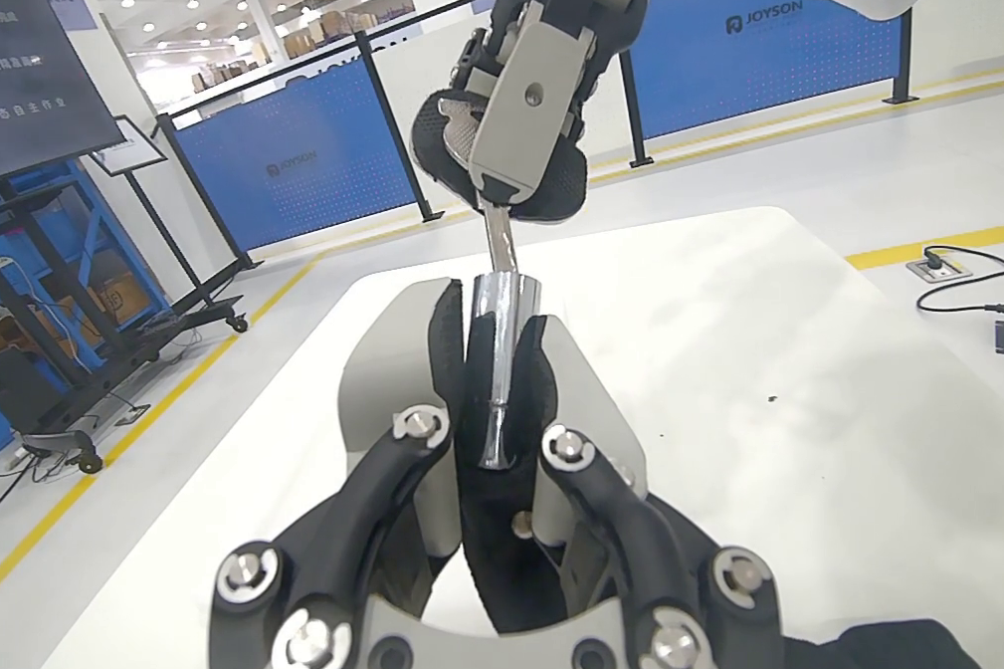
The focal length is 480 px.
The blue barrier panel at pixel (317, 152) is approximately 900 mm in width.
